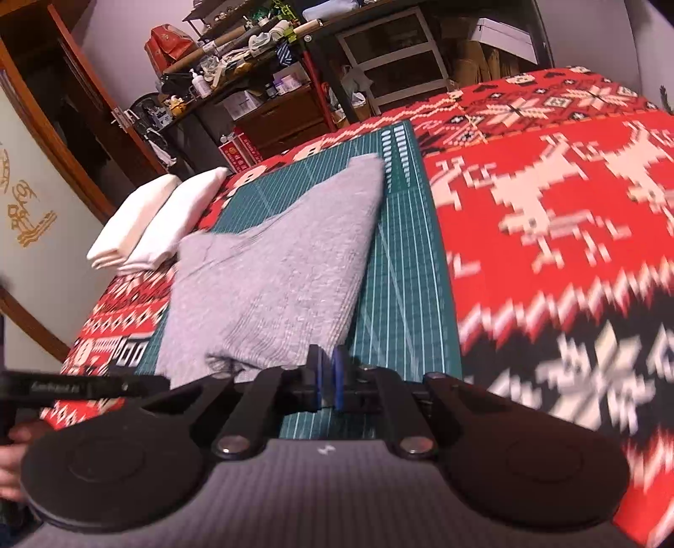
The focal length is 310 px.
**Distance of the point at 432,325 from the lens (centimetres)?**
16.7

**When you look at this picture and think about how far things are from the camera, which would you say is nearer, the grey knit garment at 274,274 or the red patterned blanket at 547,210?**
red patterned blanket

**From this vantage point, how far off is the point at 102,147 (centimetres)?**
219.9

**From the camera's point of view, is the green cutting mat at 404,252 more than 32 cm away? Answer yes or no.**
No

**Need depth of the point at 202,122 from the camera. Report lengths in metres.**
2.011

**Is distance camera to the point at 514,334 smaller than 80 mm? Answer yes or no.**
No

